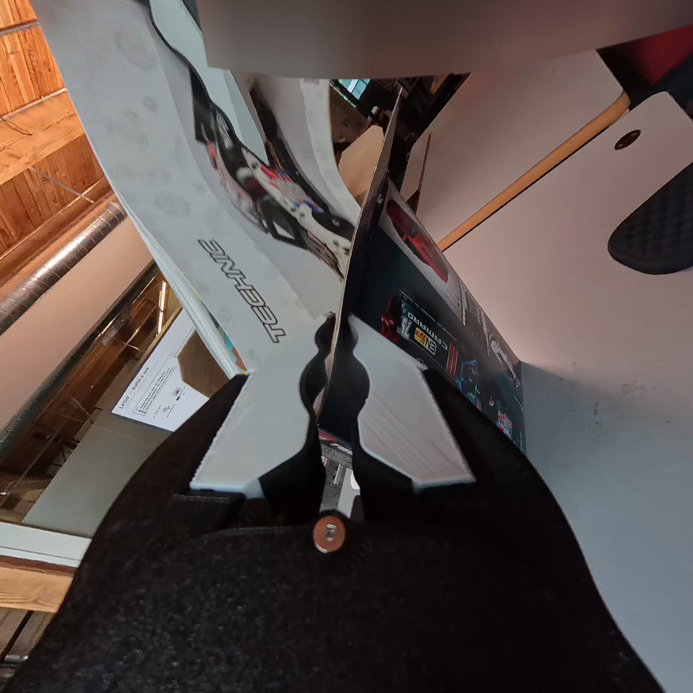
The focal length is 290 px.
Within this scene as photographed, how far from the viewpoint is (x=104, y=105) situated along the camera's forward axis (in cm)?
15.0

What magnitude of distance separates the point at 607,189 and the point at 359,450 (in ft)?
2.250

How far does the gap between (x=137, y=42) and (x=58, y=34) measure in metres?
0.036

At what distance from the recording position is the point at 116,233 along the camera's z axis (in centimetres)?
369.3

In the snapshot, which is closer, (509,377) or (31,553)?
(509,377)

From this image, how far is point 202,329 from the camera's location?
0.157 metres

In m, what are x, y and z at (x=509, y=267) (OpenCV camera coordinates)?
(0.344, -0.166, 0.614)

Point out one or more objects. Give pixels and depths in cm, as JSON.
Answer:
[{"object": "grey instruction booklet", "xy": [210, 210], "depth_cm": 17.5}, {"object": "printed toy box", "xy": [446, 330], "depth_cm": 26.2}, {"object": "grey counter", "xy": [600, 431], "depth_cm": 35.4}]

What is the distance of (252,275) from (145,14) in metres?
0.158

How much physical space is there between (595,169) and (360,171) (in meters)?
0.484

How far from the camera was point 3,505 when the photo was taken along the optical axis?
3047mm

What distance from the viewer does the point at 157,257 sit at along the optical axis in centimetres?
15.3

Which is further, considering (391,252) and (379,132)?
(379,132)

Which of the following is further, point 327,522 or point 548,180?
point 548,180

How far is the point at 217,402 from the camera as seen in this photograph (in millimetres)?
84

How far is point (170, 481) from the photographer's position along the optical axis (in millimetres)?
64

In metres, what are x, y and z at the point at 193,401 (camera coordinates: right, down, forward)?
(-0.322, 0.116, 0.611)

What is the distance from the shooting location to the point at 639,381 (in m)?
0.344
